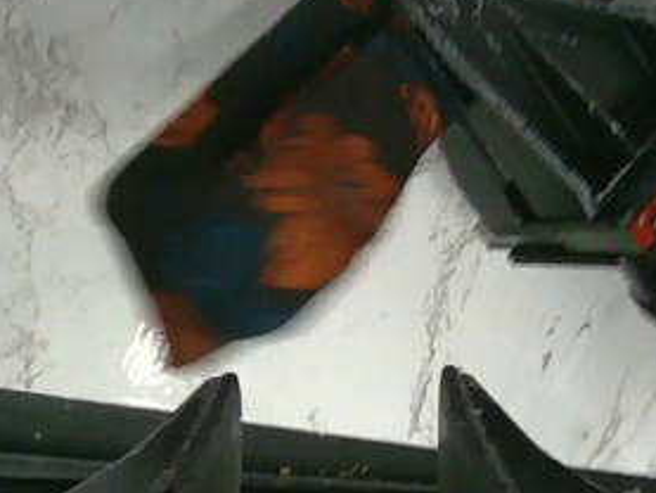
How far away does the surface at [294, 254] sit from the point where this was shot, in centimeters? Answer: 23.9 centimeters
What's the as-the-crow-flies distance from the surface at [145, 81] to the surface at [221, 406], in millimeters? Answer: 124 millimeters
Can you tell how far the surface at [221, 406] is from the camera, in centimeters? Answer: 12.4 centimeters
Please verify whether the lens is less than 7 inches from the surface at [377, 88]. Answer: no
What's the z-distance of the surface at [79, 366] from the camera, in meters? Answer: 0.250 meters
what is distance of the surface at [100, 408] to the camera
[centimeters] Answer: 26.1 centimeters
